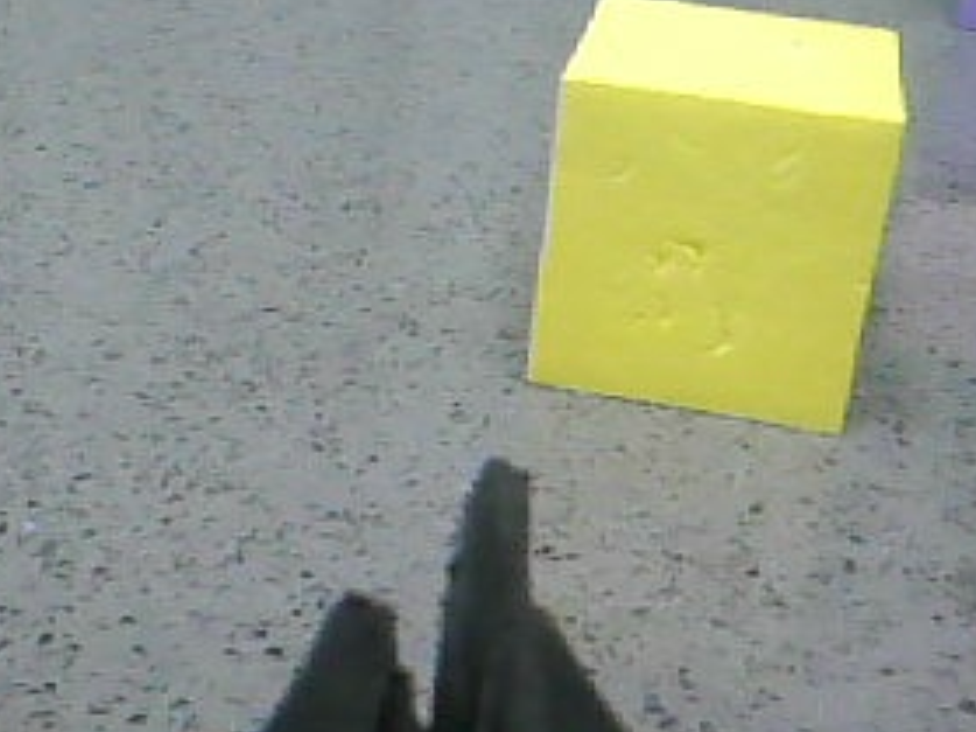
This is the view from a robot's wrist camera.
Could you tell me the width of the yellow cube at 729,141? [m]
0.059 m
